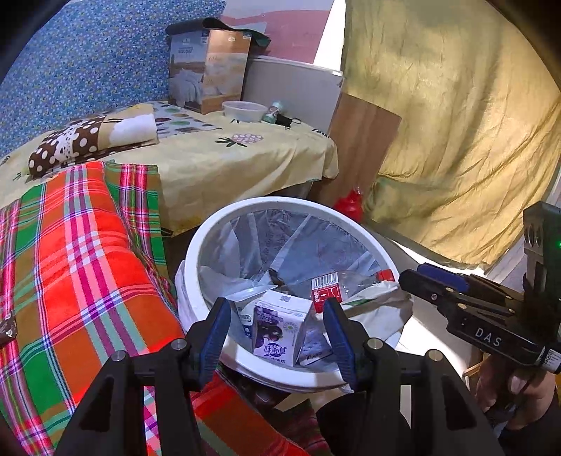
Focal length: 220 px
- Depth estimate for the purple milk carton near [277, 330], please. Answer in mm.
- Roughly 200 mm.
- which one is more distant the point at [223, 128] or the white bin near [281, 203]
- The point at [223, 128].
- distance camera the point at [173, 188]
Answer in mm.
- Roughly 472 mm.
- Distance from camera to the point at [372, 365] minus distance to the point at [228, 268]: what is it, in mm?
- Roughly -232 mm.
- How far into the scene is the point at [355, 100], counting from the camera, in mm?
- Roughly 758 mm.
